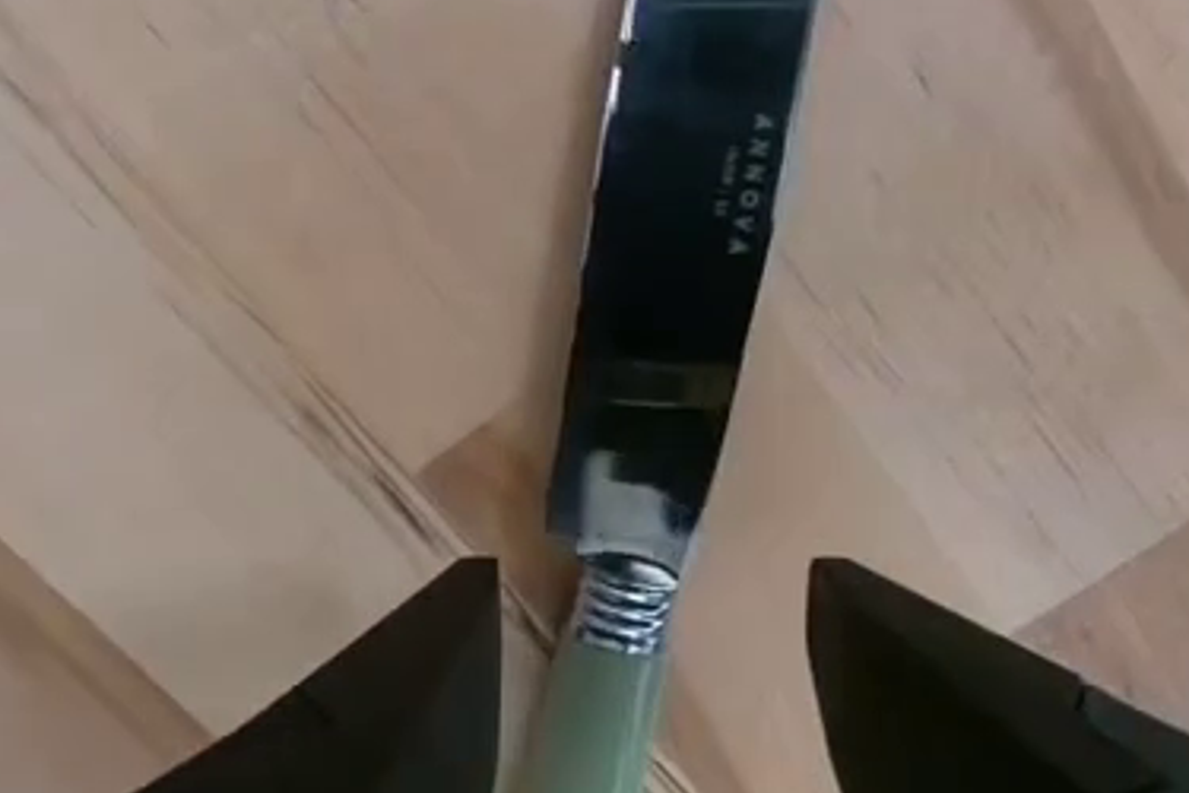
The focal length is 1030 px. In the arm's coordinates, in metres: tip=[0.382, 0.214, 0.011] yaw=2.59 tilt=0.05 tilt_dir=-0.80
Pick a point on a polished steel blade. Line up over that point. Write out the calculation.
Polished steel blade: pixel (654, 391)
Where the gripper would land: (667, 550)
Gap right in the image ≈ -0.002 m
Gap up in the image ≈ 0.019 m
Image right, in the arm's axes = (cos(yaw), sin(yaw)) = (cos(2.59), sin(2.59)) = (-0.852, 0.524)
Image up, in the arm's axes = (-sin(yaw), cos(yaw)) = (-0.524, -0.852)
Move = gap right × image right + gap up × image up = -0.002 × (-0.852, 0.524) + 0.019 × (-0.524, -0.852) = (-0.008, -0.017) m
Target = tip + move = (0.382, 0.214) + (-0.008, -0.017) = (0.374, 0.197) m
Length of the move = √((-0.008)² + (-0.017)²) = 0.019 m
Lined up before moving (within 0.02 m)? 0.019 < 0.02, so yes
